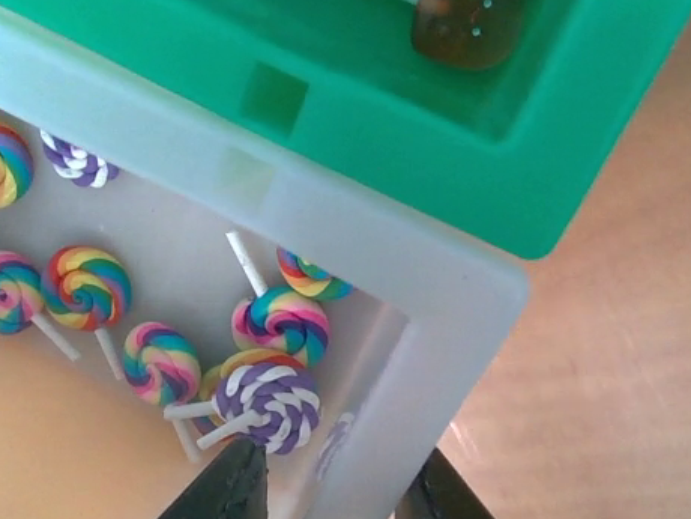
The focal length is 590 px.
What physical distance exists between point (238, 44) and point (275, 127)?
0.02 meters

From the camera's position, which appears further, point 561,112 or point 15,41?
point 561,112

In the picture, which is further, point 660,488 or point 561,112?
point 660,488

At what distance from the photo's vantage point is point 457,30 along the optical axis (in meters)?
0.12

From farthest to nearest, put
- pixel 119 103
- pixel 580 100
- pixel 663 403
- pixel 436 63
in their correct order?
pixel 663 403
pixel 436 63
pixel 580 100
pixel 119 103

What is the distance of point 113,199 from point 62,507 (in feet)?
0.23

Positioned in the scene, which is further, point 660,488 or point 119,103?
point 660,488

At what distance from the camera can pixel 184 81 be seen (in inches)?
4.13

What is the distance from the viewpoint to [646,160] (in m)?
0.13

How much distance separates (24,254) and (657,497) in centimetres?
17.7

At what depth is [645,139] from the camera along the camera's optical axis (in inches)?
5.13

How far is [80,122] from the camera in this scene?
7.2 centimetres

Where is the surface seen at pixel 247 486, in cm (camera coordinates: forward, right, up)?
(6.9, -1.2, -2.7)

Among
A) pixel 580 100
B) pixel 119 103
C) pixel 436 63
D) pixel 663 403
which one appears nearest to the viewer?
pixel 119 103

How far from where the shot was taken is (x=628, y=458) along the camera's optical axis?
0.501 ft

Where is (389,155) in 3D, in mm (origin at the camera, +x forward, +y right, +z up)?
(104, 8, 18)

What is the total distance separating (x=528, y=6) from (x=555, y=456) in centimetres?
11.1

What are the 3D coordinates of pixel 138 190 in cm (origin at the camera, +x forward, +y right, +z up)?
(13.9, -4.9, 1.6)

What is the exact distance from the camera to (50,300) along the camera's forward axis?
148 millimetres

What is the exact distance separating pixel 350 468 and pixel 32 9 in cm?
9.7

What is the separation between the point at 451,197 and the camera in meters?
0.10

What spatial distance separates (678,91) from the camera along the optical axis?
0.13 m
